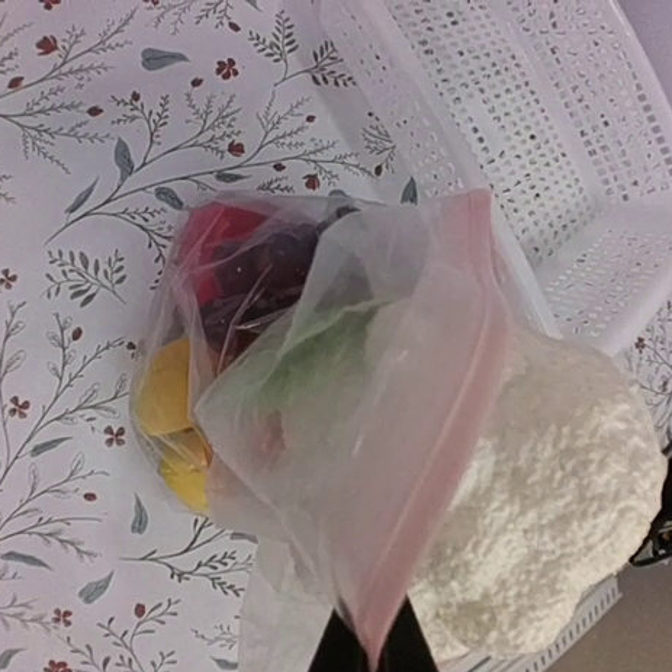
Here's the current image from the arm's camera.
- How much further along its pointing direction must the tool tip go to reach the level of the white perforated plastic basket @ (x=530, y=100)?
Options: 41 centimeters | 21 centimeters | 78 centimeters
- 41 centimeters
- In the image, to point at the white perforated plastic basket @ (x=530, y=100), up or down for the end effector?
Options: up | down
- up
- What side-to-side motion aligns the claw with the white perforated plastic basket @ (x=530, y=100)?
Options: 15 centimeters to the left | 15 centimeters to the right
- 15 centimeters to the right
